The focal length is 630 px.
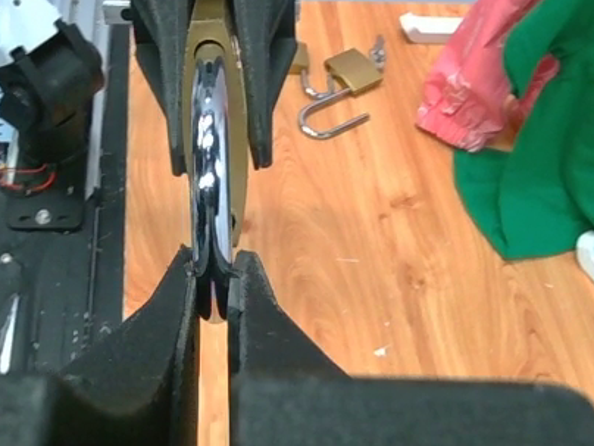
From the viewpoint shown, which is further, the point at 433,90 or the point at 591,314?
the point at 433,90

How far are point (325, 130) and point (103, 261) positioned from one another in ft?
0.922

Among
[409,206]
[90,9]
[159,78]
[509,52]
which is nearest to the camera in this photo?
[159,78]

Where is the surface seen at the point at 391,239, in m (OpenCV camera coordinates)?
(0.093, 0.015, 0.641)

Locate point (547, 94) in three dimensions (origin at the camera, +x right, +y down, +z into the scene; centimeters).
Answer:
(22.8, -11.8, 58.8)

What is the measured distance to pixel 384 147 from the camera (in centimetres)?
70.3

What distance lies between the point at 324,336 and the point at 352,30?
41.5cm

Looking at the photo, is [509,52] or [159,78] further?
[509,52]

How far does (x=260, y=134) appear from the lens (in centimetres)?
19.1

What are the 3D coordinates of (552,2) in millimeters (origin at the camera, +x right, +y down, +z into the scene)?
(201, -175, 504)

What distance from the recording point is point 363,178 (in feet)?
2.219

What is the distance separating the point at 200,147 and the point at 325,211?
1.696 ft

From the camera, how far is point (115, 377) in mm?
76

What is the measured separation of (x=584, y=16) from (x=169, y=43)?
43.6 centimetres

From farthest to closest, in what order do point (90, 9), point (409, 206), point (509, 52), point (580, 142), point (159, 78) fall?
1. point (90, 9)
2. point (409, 206)
3. point (580, 142)
4. point (509, 52)
5. point (159, 78)

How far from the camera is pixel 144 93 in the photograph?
692 mm

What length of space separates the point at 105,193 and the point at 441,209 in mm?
345

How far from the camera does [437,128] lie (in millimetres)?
702

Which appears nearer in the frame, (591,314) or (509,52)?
(509,52)

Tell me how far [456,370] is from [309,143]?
0.899ft

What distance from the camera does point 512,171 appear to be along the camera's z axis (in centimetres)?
64.5

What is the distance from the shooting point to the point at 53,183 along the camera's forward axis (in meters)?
0.600

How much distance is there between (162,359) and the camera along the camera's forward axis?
0.274ft
